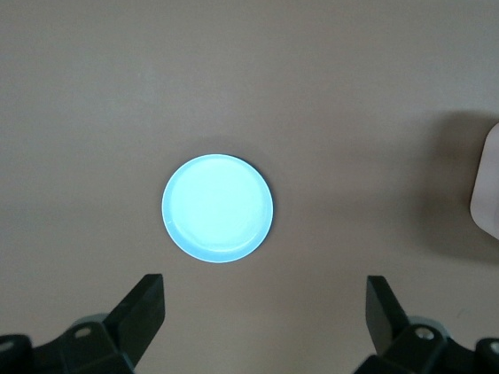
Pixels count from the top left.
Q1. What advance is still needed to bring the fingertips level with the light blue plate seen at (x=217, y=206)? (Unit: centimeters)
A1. ~42.4 centimeters

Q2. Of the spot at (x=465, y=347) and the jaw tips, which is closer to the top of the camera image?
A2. the jaw tips

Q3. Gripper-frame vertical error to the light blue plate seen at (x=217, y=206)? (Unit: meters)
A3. down: 0.045 meters

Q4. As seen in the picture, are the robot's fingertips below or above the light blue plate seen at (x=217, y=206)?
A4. below

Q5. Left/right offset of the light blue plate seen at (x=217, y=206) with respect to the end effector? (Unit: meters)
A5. left: 0.109 meters

